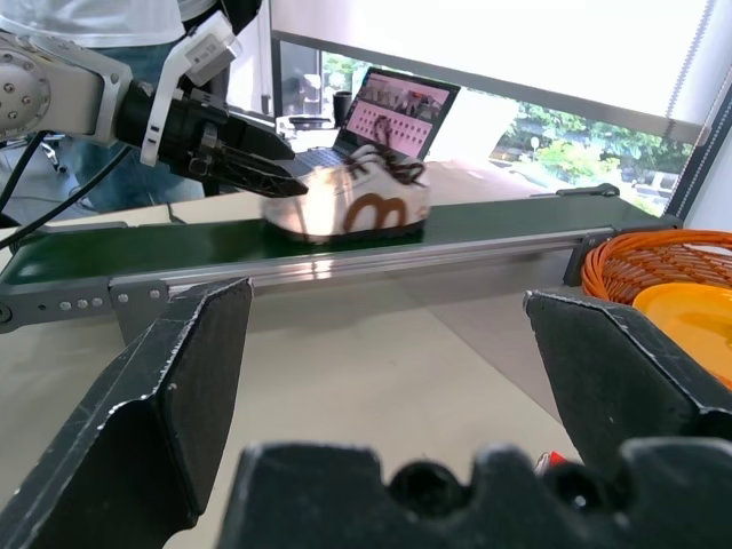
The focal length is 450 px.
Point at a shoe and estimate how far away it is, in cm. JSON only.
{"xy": [372, 197], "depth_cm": 37.5}
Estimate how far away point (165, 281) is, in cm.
31.3
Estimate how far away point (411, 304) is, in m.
0.456
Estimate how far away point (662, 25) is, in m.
0.645
